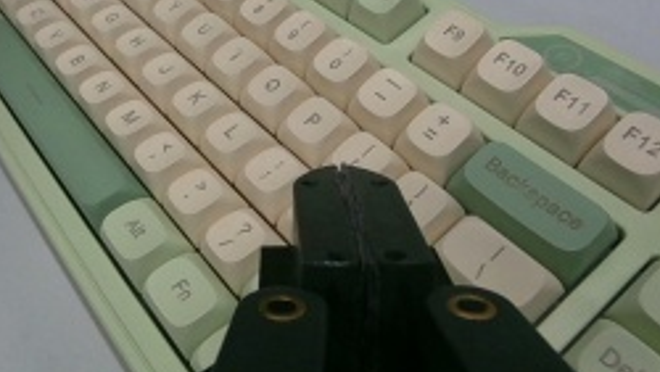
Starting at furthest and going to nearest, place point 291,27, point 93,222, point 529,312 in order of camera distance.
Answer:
point 291,27 → point 93,222 → point 529,312

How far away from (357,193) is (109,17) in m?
0.145

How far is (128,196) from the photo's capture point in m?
0.154

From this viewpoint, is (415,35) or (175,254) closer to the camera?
(175,254)

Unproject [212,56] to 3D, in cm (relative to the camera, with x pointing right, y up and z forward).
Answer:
(-3.8, 4.1, 18.1)

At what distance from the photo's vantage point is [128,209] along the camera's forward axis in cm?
15.1

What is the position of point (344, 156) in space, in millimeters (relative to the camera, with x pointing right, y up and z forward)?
(4, 8, 151)

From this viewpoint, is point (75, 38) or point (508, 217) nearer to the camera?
point (508, 217)

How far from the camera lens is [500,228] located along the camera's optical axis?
0.136 metres

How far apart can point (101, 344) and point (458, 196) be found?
0.347 ft

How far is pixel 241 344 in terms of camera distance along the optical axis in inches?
2.53

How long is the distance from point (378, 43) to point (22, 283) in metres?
0.134

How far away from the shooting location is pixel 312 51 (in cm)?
17.2

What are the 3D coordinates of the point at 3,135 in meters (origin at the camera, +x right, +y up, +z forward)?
(-0.106, 0.016, 0.179)

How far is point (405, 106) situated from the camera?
154 mm

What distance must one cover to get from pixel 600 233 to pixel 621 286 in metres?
0.012

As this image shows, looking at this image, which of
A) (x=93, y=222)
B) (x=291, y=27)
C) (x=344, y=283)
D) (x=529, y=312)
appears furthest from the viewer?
(x=291, y=27)

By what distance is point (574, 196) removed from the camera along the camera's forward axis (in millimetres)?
133

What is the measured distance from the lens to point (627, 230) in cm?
13.6

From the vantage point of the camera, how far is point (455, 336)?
2.63 inches

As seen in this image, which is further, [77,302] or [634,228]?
[77,302]

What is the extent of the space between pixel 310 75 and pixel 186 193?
5.1cm

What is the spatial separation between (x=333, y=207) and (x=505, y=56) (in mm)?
87
